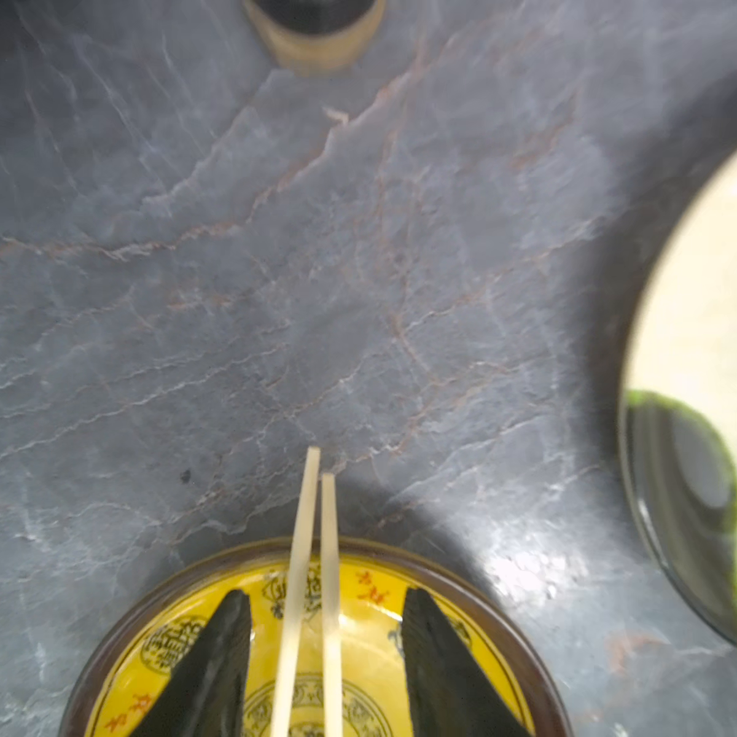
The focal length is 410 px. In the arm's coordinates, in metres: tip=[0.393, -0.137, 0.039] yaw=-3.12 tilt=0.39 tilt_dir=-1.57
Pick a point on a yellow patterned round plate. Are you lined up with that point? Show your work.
Yellow patterned round plate: at (146, 643)
Spot straight below the gripper: (324, 558)
Gap right in the picture ≈ -0.052 m
Gap up in the picture ≈ -0.024 m
Picture right, in the arm's axes = (cos(yaw), sin(yaw)) = (cos(-3.12), sin(-3.12)) = (-1.000, -0.022)
Picture up, in the arm's axes = (-sin(yaw), cos(yaw)) = (0.022, -1.000)
Move = gap right × picture right + gap up × picture up = -0.052 × (-1.000, -0.022) + (-0.024) × (0.022, -1.000) = (0.051, 0.025) m
Target = tip + move = (0.393, -0.137) + (0.051, 0.025) = (0.444, -0.112) m
Distance to move = √(0.051² + 0.025²) = 0.057 m
Lined up (within 0.02 m)? 0.057 ≥ 0.02, so no
